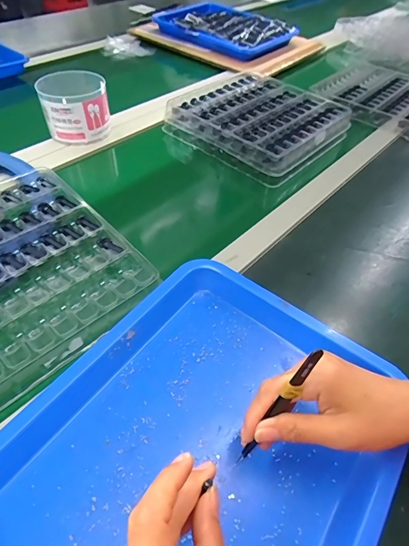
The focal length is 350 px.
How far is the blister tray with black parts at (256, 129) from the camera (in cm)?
66.0
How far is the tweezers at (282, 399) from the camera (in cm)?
25.9
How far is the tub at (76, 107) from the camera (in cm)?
59.7
